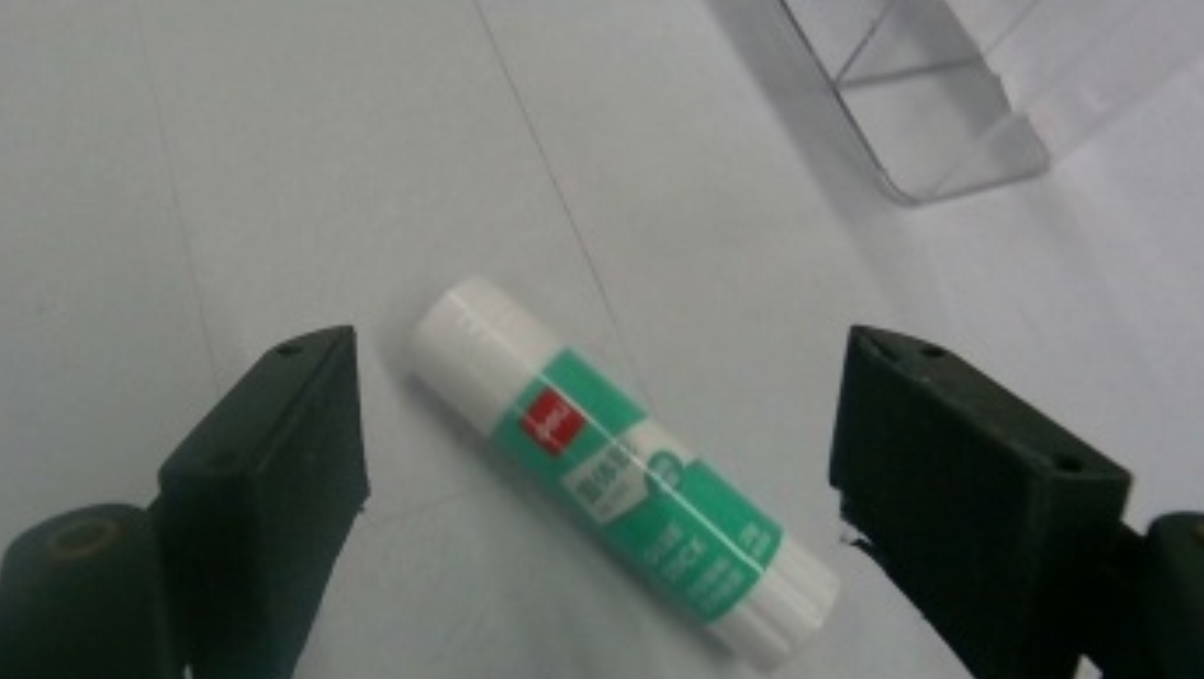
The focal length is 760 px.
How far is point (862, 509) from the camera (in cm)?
9.5
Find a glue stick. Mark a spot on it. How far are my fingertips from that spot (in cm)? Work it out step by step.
Where the fingertips would meet: at (590, 379), depth ≈ 11.2 cm
Glue stick: at (705, 544), depth ≈ 14.5 cm
Forward = object depth − fingertip depth = 14.5 − 11.2 = 3.3 cm
Right of the fingertips ≈ 2.4 cm
Down from the fingertips ≈ 3.3 cm
Straight-line distance = √(forward² + right² + down²) = √(3.3² + 2.4² + 3.3²) = 5.2 cm
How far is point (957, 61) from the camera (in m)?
0.188
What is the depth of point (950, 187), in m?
0.217
